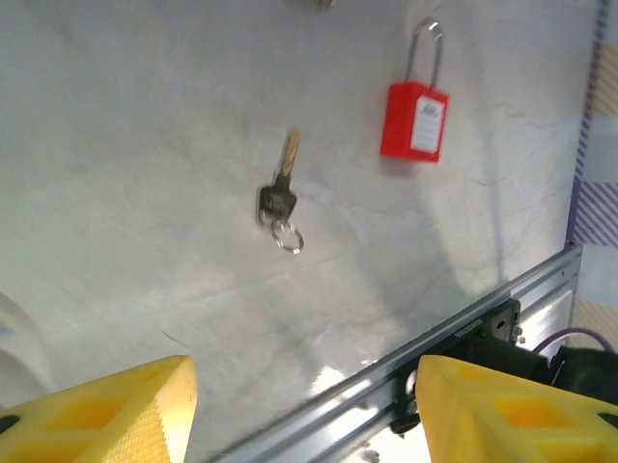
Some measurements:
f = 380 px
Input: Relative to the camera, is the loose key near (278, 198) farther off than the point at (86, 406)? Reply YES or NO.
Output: YES
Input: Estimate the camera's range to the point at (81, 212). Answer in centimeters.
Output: 14.7 cm
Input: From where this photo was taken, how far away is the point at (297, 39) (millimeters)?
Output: 192 mm
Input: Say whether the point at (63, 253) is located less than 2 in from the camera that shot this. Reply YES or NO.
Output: NO
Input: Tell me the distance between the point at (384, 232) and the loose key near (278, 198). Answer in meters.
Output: 0.095 m
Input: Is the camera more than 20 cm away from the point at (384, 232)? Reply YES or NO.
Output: YES
